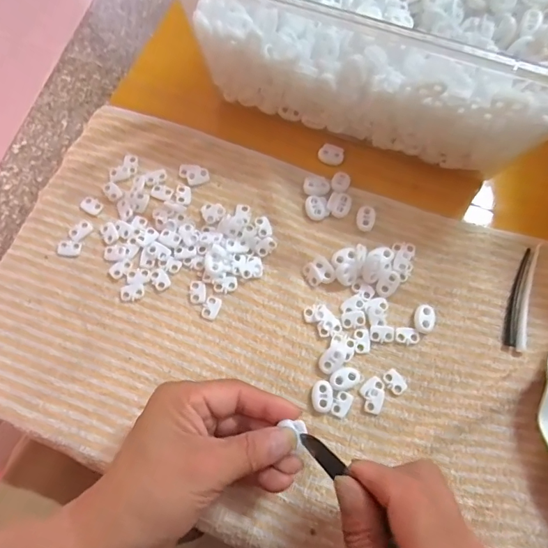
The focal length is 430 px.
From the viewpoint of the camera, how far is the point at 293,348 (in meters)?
0.329

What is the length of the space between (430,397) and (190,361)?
0.591ft

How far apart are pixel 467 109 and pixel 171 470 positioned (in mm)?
289

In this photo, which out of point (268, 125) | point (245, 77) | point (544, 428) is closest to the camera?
point (544, 428)

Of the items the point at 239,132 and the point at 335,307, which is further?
the point at 239,132

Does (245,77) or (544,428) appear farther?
(245,77)

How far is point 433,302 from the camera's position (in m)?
0.343

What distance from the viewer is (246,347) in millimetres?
328

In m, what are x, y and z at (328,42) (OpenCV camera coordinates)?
(0.040, -0.172, 0.323)

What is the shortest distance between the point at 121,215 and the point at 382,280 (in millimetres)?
217

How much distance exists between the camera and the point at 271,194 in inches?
14.45

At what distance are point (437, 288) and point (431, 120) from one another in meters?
0.129

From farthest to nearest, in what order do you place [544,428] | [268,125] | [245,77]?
[268,125]
[245,77]
[544,428]

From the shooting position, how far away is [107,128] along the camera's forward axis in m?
0.382

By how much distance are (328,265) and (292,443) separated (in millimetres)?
140

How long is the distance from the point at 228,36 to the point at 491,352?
30.3 cm

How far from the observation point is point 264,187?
369 mm

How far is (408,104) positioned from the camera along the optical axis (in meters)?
0.311

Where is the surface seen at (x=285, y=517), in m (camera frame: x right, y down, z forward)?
(0.008, 0.166, 0.293)

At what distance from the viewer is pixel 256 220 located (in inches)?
14.10

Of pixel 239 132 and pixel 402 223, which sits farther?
pixel 239 132

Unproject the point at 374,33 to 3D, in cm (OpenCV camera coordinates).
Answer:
(7.4, -17.6, 31.7)

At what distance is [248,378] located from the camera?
0.322 m
